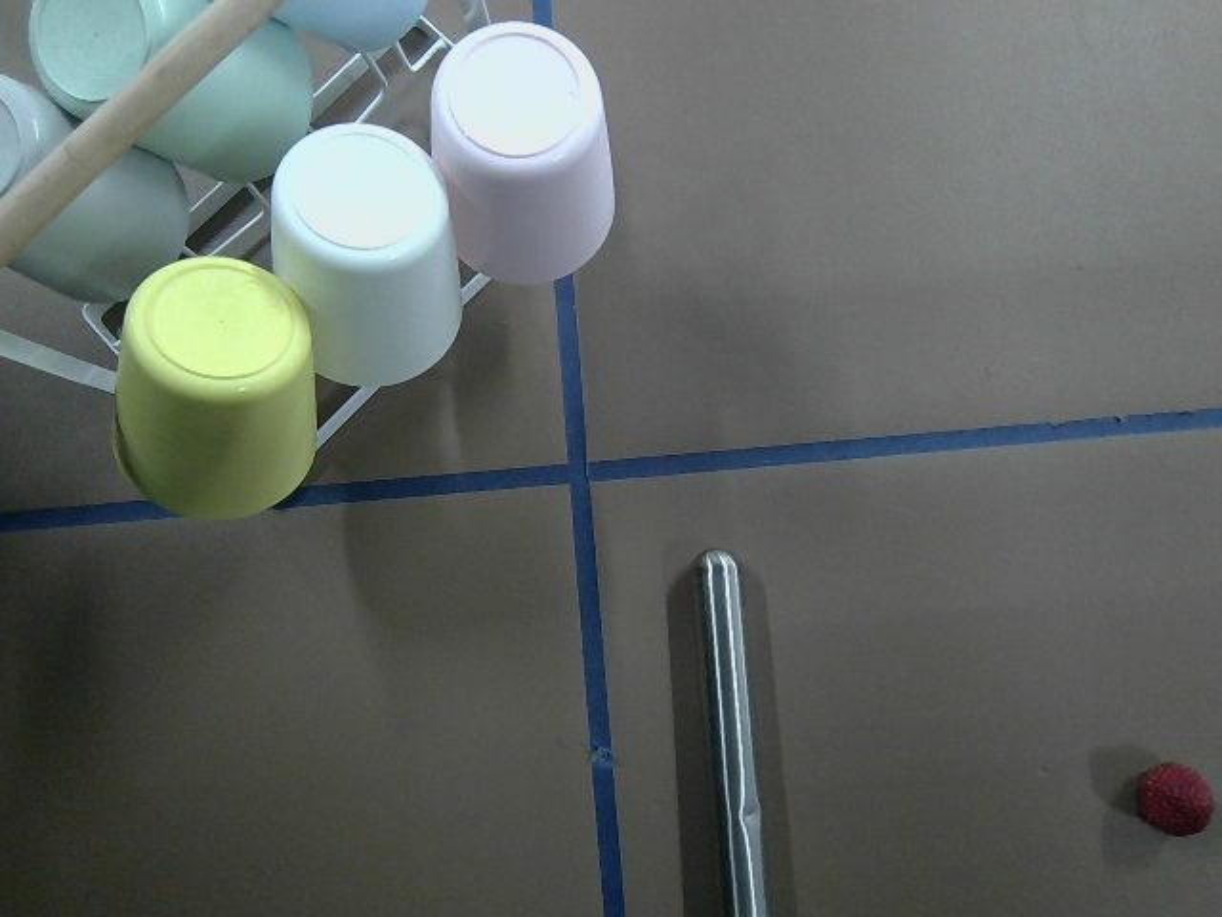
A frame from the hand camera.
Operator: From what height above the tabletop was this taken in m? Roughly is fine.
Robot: 0.43 metres
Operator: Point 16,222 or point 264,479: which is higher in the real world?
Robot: Point 16,222
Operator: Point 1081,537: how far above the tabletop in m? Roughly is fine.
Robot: 0.00 metres
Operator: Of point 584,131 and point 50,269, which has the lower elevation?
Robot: Point 50,269
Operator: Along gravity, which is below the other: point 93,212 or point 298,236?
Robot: Point 93,212
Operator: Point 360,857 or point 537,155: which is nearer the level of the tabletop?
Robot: Point 360,857
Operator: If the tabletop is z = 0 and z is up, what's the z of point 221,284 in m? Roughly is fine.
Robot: 0.15 metres
